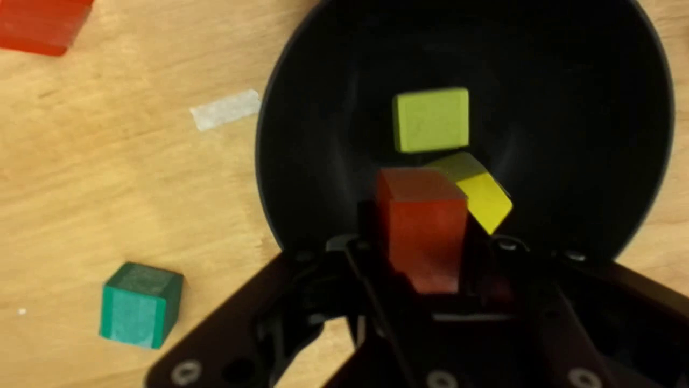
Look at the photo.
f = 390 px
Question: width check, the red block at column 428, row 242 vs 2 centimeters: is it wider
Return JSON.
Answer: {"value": true}

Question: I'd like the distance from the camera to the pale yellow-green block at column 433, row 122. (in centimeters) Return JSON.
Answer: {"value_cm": 18.9}

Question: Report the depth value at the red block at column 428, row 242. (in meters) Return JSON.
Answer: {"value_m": 0.137}

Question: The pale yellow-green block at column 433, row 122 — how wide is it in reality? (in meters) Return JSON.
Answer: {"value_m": 0.036}

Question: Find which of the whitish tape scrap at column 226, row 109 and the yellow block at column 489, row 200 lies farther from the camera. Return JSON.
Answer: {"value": "whitish tape scrap"}

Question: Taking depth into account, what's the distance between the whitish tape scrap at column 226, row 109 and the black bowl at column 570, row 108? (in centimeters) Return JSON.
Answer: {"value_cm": 17.9}

